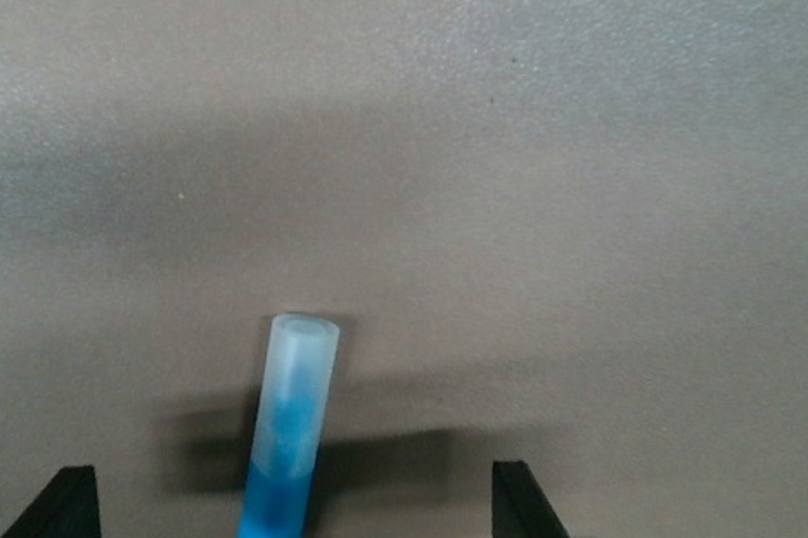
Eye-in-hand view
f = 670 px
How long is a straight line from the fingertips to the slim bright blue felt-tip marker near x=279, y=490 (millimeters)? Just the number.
14

